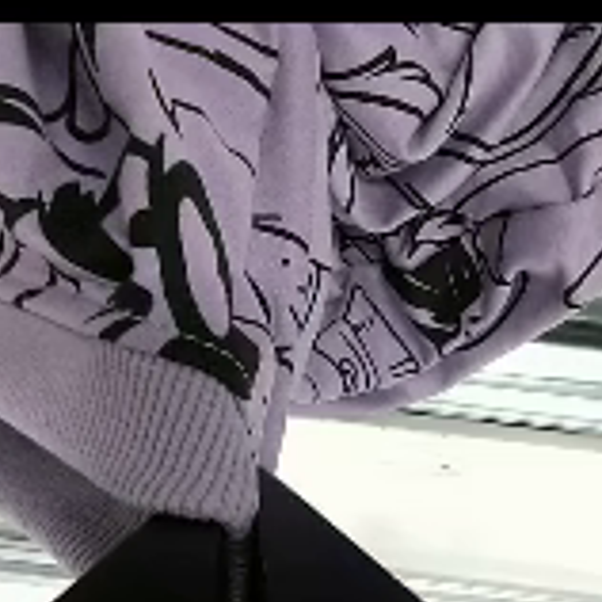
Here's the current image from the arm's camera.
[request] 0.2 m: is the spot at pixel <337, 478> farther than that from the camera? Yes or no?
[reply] yes
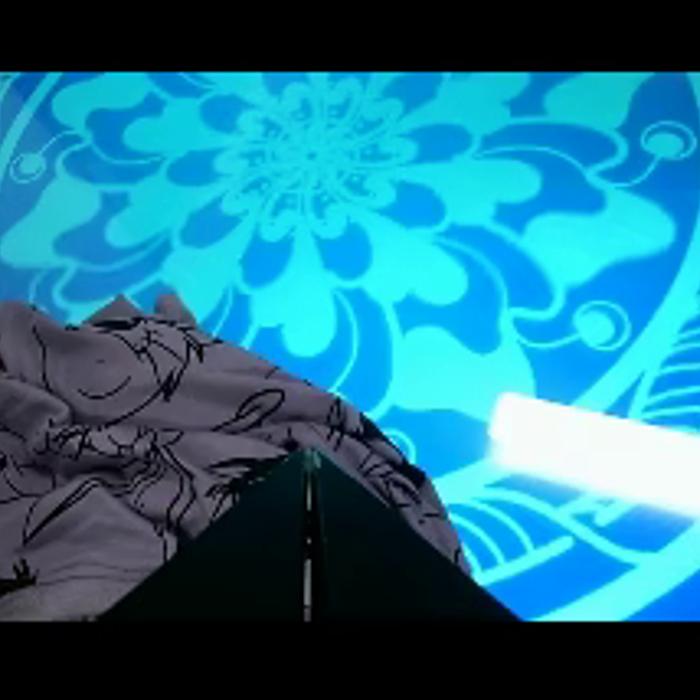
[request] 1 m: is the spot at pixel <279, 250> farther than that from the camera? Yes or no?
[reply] no
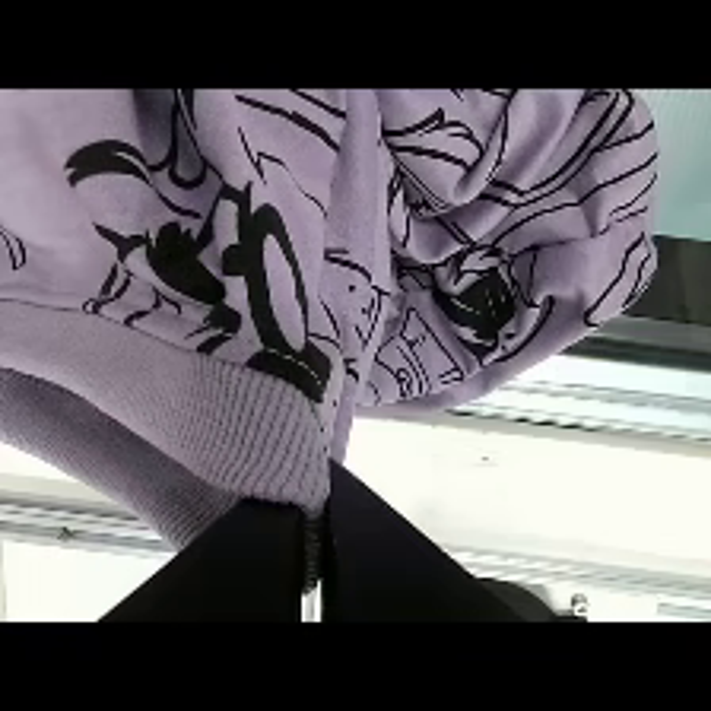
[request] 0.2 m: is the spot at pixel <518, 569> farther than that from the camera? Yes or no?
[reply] yes
